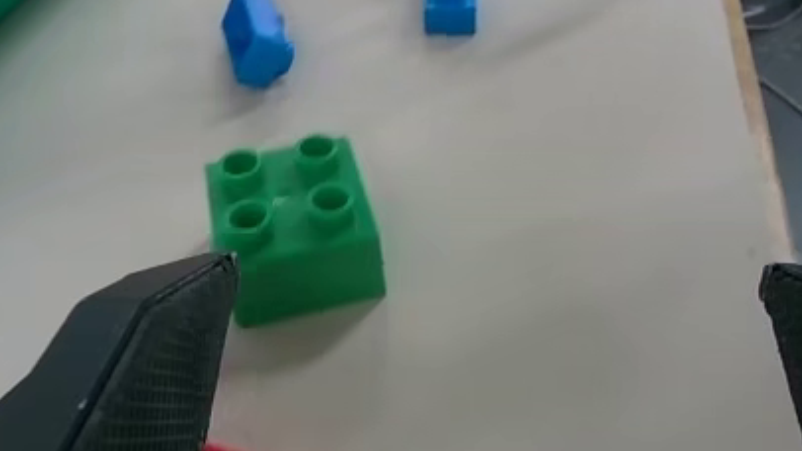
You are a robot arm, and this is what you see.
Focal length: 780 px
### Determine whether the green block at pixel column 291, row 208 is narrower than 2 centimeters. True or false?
false

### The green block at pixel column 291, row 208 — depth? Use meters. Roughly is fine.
0.16 meters or so.

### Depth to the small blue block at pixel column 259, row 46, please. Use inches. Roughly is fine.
Around 9 inches.

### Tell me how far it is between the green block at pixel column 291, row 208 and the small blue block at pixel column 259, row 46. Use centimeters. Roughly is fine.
Estimated: 7 centimeters.

